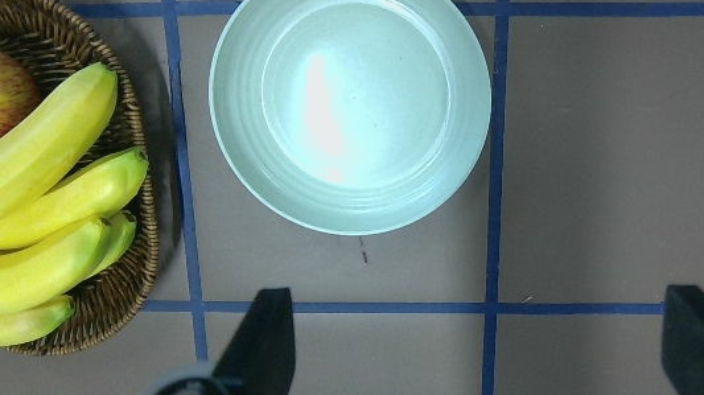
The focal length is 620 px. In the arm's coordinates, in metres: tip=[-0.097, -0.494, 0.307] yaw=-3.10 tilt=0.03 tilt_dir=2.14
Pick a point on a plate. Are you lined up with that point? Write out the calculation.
Plate: pixel (350, 79)
Spot straight below the gripper: (451, 109)
Error right in the picture ≈ -0.074 m
Error up in the picture ≈ 0.022 m
Picture right, in the arm's axes = (cos(yaw), sin(yaw)) = (cos(-3.10), sin(-3.10)) = (-0.999, -0.042)
Picture up, in the arm's axes = (-sin(yaw), cos(yaw)) = (0.042, -0.999)
Move = error right × picture right + error up × picture up = -0.074 × (-0.999, -0.042) + 0.022 × (0.042, -0.999) = (0.075, -0.019) m
New position = tip + move = (-0.097, -0.494) + (0.075, -0.019) = (-0.022, -0.513) m
Distance to move = √(0.075² + (-0.019)²) = 0.077 m
Lined up (within 0.02 m)? 0.077 ≥ 0.02, so no
